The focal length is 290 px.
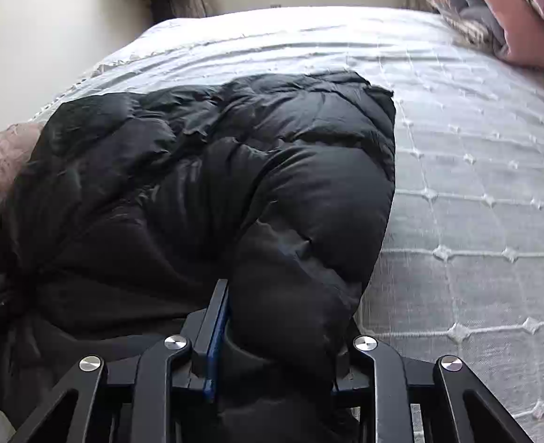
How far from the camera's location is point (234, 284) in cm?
10.3

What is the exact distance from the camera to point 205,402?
6.3 centimetres

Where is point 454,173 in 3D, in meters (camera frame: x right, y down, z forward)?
(0.205, -0.052, 0.279)

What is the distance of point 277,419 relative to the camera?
78mm

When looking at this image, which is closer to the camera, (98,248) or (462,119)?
(98,248)

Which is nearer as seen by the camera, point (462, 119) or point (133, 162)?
point (133, 162)

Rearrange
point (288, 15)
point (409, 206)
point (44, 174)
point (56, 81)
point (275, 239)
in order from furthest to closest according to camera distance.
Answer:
point (56, 81) → point (288, 15) → point (409, 206) → point (44, 174) → point (275, 239)

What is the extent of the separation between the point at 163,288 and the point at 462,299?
0.695 ft

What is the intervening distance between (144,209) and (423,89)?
0.48 m

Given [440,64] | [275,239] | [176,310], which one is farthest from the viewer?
[440,64]

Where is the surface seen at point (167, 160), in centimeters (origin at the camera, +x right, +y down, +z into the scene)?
(-6.3, -3.6, 16.5)

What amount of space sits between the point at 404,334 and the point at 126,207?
0.20 m

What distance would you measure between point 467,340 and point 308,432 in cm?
15.8

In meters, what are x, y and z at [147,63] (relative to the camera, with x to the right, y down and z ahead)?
(-0.378, -0.475, 0.729)

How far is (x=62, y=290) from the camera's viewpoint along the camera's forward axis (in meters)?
0.14

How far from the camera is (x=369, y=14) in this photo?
912 millimetres

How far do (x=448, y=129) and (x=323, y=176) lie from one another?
0.33 m

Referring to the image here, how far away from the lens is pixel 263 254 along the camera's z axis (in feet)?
0.34

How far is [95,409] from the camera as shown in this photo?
4.8 cm

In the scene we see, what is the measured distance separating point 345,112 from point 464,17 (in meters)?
0.98

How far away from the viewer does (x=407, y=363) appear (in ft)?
0.23

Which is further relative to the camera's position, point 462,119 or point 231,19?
point 231,19

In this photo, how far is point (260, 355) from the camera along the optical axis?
0.286 ft
